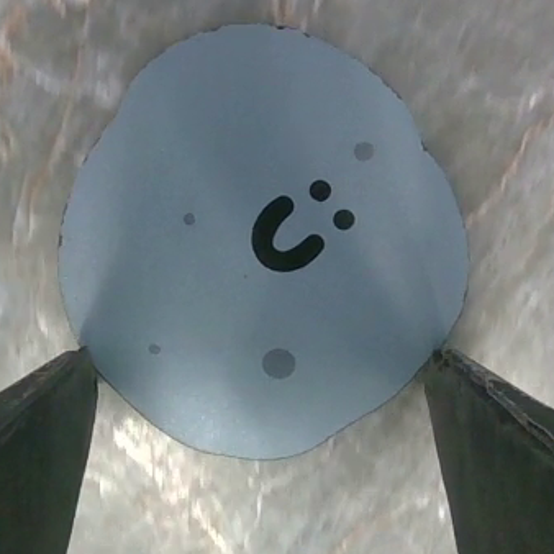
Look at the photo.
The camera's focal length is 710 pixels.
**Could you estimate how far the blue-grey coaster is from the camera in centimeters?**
14.4

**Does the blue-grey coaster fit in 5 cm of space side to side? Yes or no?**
No.

